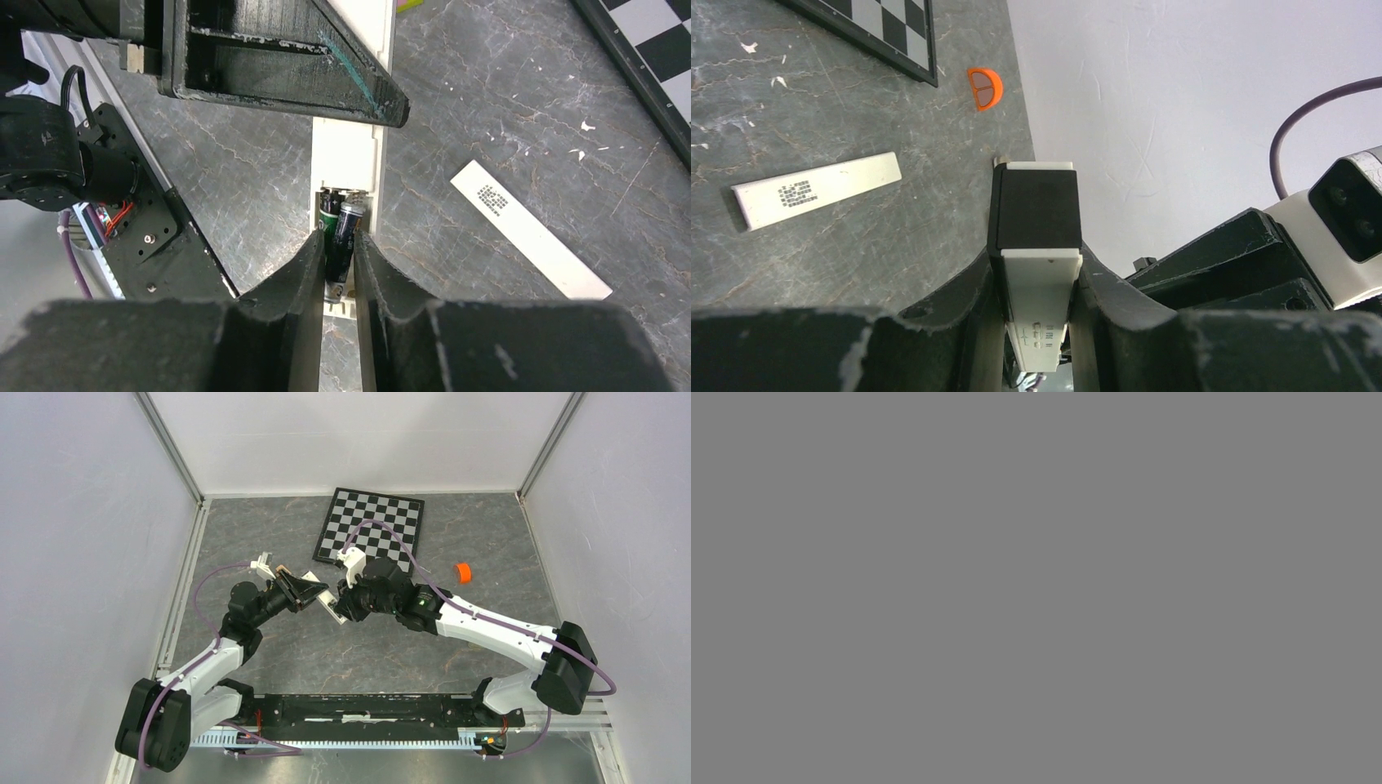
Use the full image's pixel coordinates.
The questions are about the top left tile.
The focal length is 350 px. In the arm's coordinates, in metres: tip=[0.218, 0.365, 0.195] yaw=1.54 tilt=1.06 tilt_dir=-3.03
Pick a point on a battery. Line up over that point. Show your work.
Battery: pixel (343, 232)
Going straight down, the gripper lands at: (339, 236)
Gap right in the picture ≈ 0.002 m
Gap up in the picture ≈ 0.001 m
Picture right, in the arm's axes = (cos(yaw), sin(yaw)) = (cos(1.54), sin(1.54)) = (0.031, 1.000)
Picture up, in the arm's axes = (-sin(yaw), cos(yaw)) = (-1.000, 0.031)
Move = gap right · picture right + gap up · picture up = 0.002 · (0.031, 1.000) + 0.001 · (-1.000, 0.031) = (-0.001, 0.002) m
New position = tip + move = (0.218, 0.365) + (-0.001, 0.002) = (0.217, 0.367) m
Distance to move = √((-0.001)² + 0.002²) = 0.002 m
Lined up already (within 0.02 m)? 0.002 < 0.02, so yes
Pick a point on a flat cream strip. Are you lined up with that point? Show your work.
Flat cream strip: pixel (529, 230)
Going straight down, the gripper lands at: (339, 236)
Gap right in the picture ≈ 0.118 m
Gap up in the picture ≈ 0.011 m
Picture right, in the arm's axes = (cos(yaw), sin(yaw)) = (cos(1.54), sin(1.54)) = (0.031, 1.000)
Picture up, in the arm's axes = (-sin(yaw), cos(yaw)) = (-1.000, 0.031)
Move = gap right · picture right + gap up · picture up = 0.118 · (0.031, 1.000) + 0.011 · (-1.000, 0.031) = (-0.007, 0.118) m
New position = tip + move = (0.218, 0.365) + (-0.007, 0.118) = (0.211, 0.483) m
Distance to move = √((-0.007)² + 0.118²) = 0.118 m
Lined up (within 0.02 m)? 0.118 ≥ 0.02, so no
